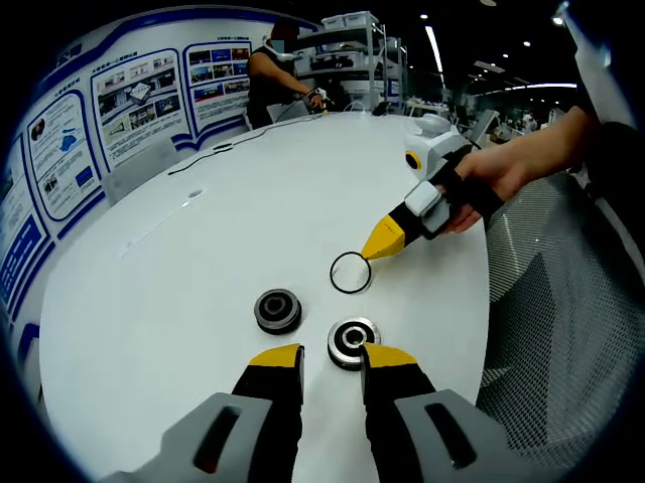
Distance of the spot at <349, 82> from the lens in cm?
Around 260.1 cm
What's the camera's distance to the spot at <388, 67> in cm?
Around 221.9 cm
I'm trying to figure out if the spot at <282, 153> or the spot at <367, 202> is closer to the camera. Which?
The spot at <367, 202>
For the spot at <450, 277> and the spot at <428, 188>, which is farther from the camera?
The spot at <450, 277>
